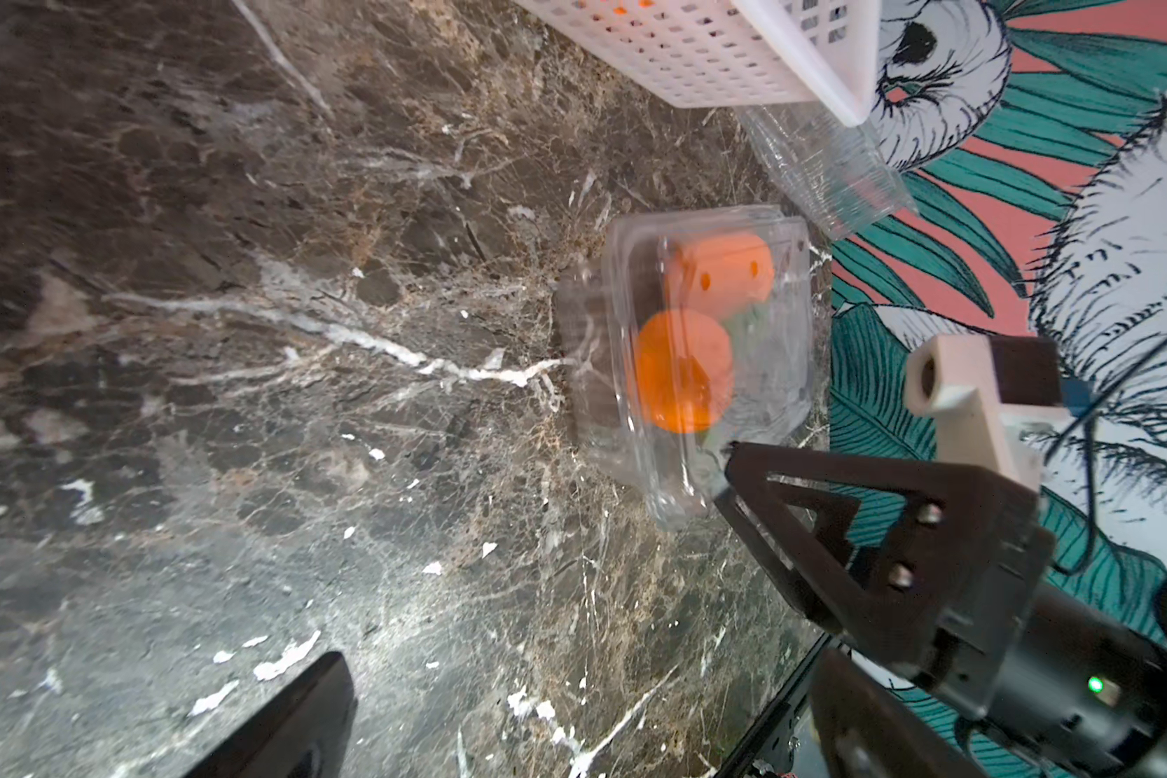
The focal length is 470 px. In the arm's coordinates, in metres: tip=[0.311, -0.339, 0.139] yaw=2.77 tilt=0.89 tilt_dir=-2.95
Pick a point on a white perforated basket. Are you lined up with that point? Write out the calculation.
White perforated basket: pixel (708, 54)
Where the gripper would land if lowered straight down: (349, 541)
Error right in the picture: about 0.132 m
Error up in the picture: about 0.195 m
Picture right, in the arm's axes = (cos(yaw), sin(yaw)) = (cos(2.77), sin(2.77)) = (-0.932, 0.363)
Picture up, in the arm's axes = (-sin(yaw), cos(yaw)) = (-0.363, -0.932)
Move = error right * picture right + error up * picture up = 0.132 * (-0.932, 0.363) + 0.195 * (-0.363, -0.932) = (-0.194, -0.134) m
Target = tip + move = (0.311, -0.339) + (-0.194, -0.134) = (0.117, -0.473) m
Distance to move = sqrt((-0.194)^2 + (-0.134)^2) = 0.236 m
Lined up (within 0.02 m)? 0.236 >= 0.02, so no
